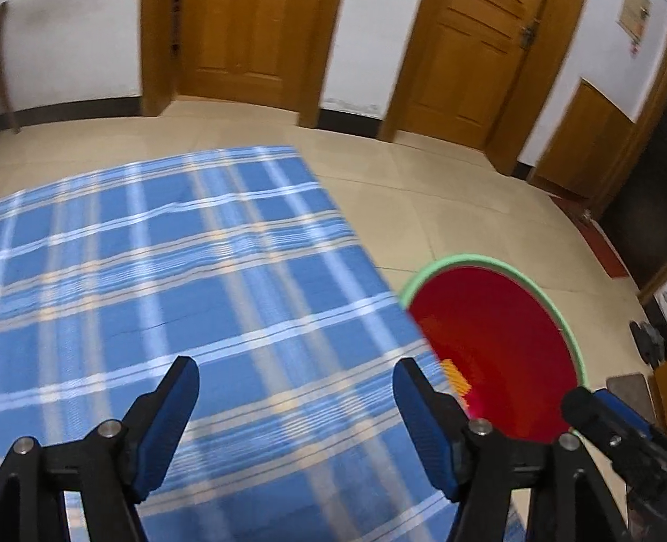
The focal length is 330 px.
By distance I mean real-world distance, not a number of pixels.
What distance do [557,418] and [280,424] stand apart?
12.27 inches

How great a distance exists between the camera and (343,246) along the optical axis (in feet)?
0.97

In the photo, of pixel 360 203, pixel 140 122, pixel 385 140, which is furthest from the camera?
pixel 385 140

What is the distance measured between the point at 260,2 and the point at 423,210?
1411 mm

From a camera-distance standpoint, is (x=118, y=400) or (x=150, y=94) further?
(x=150, y=94)

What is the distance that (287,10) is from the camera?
1348mm

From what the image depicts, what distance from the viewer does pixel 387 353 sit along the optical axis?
231mm

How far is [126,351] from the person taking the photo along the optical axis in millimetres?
184

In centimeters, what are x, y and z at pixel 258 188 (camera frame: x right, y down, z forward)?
(-7.6, -8.5, 32.6)

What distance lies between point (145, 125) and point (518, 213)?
6.947ft

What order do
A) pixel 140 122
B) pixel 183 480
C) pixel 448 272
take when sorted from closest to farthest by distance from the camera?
pixel 183 480, pixel 448 272, pixel 140 122

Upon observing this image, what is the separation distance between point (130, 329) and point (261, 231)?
14.0cm

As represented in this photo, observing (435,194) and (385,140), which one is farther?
(385,140)

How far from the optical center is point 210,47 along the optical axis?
1510 mm

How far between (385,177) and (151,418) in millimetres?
1549

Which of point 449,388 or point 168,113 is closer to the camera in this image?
point 449,388

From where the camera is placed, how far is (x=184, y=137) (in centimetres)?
140.7

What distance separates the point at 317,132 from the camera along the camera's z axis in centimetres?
167.4

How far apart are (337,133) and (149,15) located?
1.22m

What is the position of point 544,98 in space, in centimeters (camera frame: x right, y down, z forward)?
(133.6, -105.3, 152.7)

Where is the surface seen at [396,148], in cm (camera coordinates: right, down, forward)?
(37.1, -69.4, 176.9)

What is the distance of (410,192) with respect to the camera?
4.840ft

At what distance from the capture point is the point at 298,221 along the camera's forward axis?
305 millimetres
